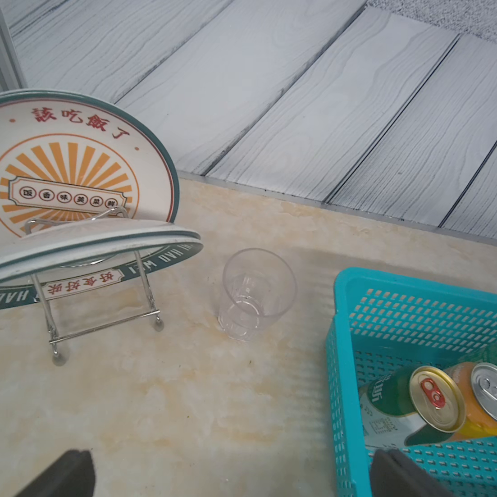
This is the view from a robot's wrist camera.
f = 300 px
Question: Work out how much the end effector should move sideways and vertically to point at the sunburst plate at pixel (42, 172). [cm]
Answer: 15.0 cm to the left / 5.1 cm up.

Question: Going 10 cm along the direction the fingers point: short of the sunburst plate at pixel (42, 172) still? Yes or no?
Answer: Yes.

